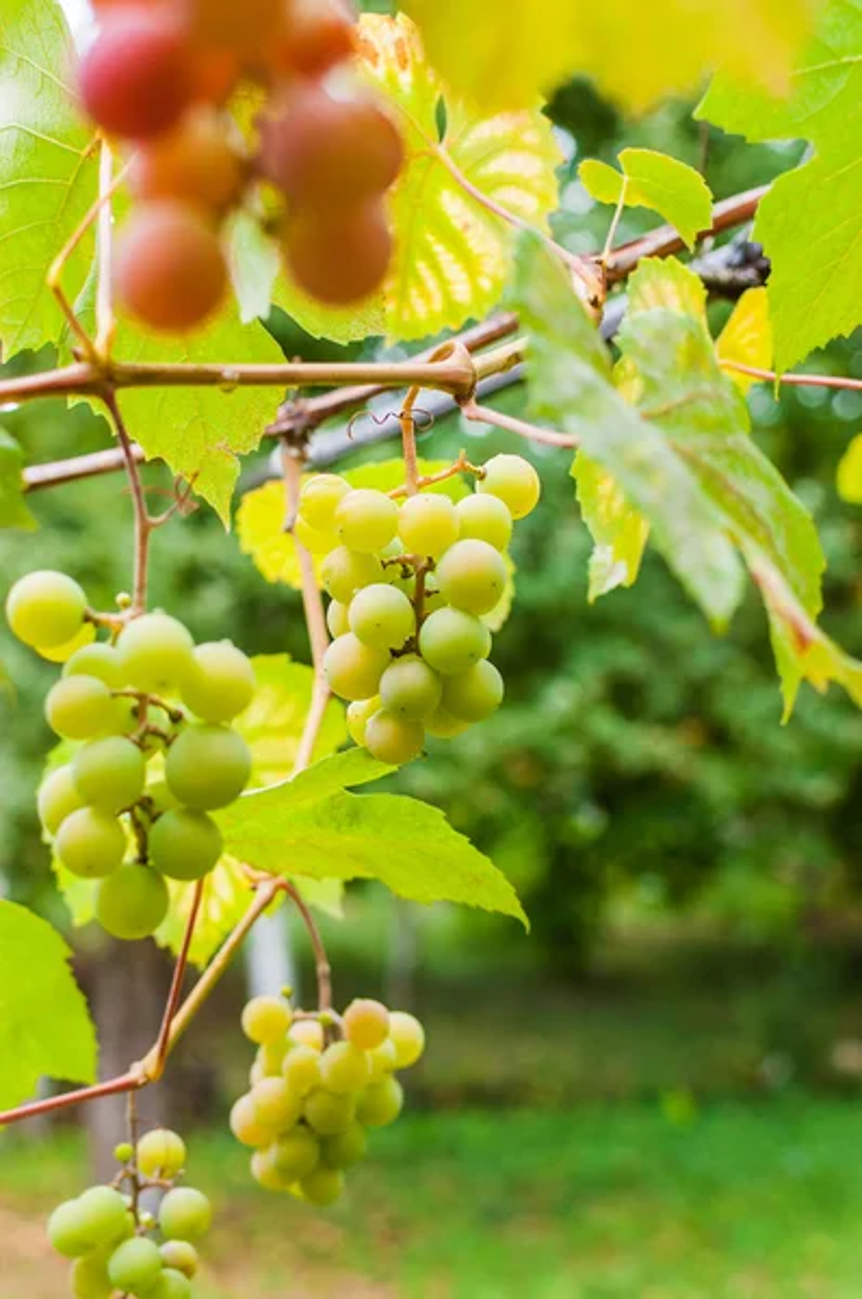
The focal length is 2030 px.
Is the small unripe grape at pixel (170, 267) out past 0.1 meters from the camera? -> Yes.
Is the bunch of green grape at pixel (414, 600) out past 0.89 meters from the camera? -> No.
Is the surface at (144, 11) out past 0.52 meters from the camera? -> No.
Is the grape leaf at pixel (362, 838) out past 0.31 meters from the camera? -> Yes.
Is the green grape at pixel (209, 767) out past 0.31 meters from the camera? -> Yes.
